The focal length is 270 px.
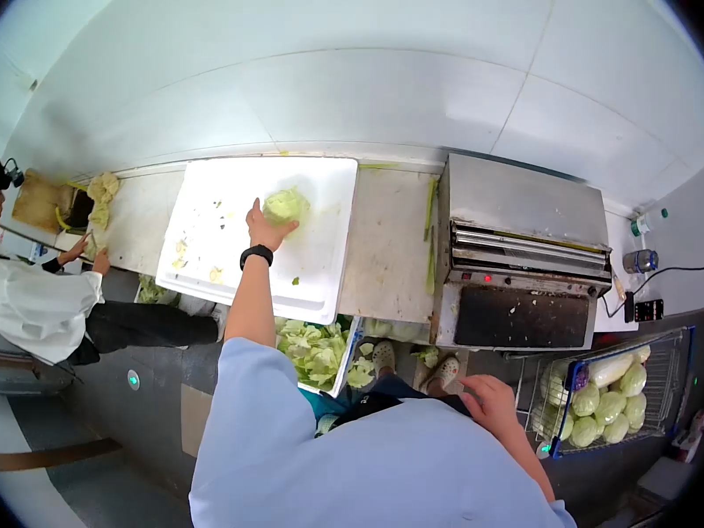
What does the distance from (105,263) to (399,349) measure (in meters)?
1.500

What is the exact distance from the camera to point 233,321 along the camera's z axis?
416mm

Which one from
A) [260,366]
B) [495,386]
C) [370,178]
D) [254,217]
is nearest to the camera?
[260,366]

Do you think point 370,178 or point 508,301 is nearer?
point 508,301

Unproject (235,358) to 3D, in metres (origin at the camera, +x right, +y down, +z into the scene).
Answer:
(-0.154, 0.127, 0.322)

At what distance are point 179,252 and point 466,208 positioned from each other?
0.825m

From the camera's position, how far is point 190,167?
77.2 cm

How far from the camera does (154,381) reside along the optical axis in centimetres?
156.6

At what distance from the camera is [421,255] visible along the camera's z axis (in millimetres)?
702

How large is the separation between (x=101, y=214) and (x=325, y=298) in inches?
46.53

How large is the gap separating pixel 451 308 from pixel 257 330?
0.402 metres

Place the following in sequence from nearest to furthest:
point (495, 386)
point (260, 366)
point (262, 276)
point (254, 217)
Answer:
point (260, 366) → point (495, 386) → point (262, 276) → point (254, 217)

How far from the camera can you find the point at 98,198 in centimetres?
87.3

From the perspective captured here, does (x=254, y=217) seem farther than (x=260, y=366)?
Yes

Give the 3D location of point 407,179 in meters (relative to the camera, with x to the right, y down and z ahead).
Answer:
(0.163, -0.242, 0.747)

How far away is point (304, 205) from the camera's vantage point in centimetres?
67.3

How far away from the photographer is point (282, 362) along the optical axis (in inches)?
13.53

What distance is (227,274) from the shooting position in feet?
2.388

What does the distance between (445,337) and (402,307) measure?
156 millimetres

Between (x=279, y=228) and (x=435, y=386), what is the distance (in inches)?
43.52

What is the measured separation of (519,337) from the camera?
52.1cm

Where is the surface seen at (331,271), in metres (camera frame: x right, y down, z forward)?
(-0.052, 0.020, 0.682)

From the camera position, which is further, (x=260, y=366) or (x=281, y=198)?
(x=281, y=198)
